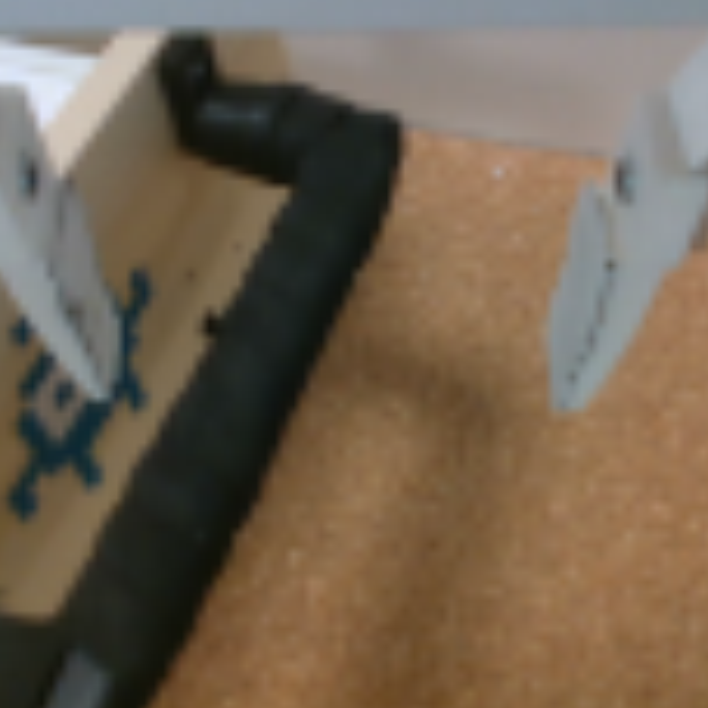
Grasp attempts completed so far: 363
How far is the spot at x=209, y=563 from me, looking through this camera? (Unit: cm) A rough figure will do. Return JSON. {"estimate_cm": 22}
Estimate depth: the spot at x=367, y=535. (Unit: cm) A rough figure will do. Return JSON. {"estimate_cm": 38}
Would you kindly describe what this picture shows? A black, bent tube-like object lies across a light wooden tray or box with a dark blue design, beside a speckled brown surface, with two grey gripper fingers in view.
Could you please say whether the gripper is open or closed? It is open
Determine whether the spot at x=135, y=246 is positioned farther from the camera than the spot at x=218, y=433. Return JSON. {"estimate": true}
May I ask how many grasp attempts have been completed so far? 363 grasp attempts
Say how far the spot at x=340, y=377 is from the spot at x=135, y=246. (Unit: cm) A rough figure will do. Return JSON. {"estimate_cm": 13}
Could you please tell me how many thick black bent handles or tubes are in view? Just one
